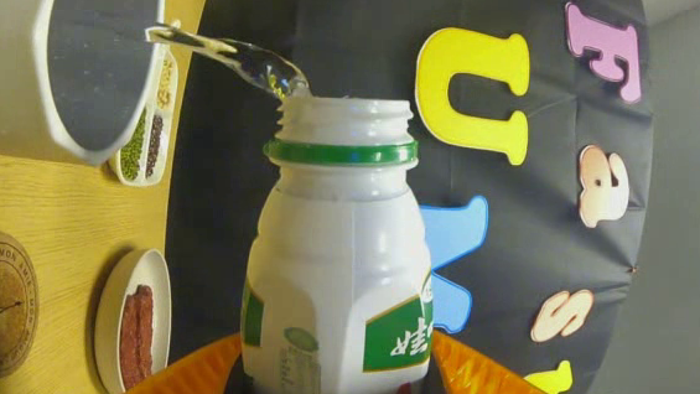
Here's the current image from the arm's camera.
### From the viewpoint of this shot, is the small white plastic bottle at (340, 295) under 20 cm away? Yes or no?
Yes

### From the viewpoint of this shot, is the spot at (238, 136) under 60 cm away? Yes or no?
No

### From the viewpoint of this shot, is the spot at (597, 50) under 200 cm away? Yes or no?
Yes

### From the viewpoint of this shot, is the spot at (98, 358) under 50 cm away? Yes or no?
Yes

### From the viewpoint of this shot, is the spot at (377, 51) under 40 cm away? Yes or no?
No

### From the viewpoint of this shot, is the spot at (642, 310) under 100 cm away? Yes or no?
No

